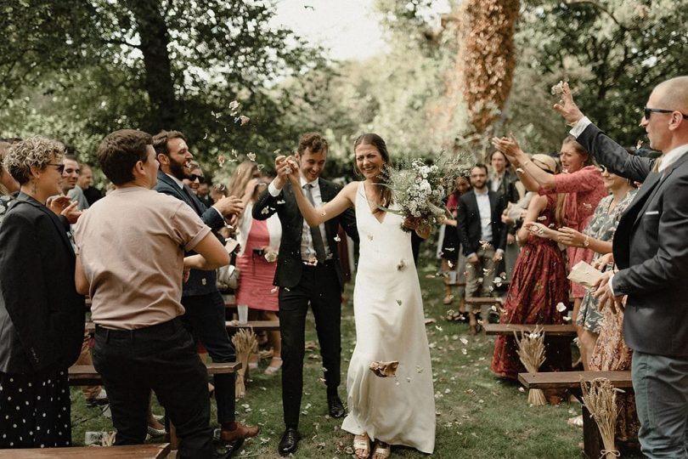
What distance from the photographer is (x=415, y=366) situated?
14.1ft

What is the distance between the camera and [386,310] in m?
4.23

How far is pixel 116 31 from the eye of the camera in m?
10.0

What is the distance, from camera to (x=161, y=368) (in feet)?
9.66

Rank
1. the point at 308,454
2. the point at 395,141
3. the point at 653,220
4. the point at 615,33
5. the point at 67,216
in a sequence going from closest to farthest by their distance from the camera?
the point at 653,220 < the point at 67,216 < the point at 308,454 < the point at 615,33 < the point at 395,141

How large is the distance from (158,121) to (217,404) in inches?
310

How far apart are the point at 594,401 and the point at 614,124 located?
12.2 m

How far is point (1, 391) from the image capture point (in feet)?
11.2

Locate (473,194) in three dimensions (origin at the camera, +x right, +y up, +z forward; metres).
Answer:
(1.93, 0.53, 8.54)

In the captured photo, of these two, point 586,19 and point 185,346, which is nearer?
point 185,346

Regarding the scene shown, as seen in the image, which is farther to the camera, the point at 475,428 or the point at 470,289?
the point at 470,289

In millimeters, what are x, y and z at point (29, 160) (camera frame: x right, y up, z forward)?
(-1859, 409, 3377)

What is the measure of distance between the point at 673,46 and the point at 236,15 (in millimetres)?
10237

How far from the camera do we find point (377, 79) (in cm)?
3212

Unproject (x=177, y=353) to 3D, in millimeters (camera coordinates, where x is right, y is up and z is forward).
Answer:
(-870, -648, 2996)

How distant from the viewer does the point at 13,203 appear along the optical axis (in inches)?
132

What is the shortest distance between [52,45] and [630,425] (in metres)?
9.68

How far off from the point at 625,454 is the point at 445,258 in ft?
17.7

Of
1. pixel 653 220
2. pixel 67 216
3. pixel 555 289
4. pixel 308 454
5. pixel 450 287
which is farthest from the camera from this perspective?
pixel 450 287

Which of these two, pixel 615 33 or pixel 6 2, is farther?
pixel 615 33

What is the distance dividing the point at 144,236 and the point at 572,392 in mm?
3438

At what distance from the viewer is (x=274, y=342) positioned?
6980 mm

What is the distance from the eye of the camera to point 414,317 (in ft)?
14.1
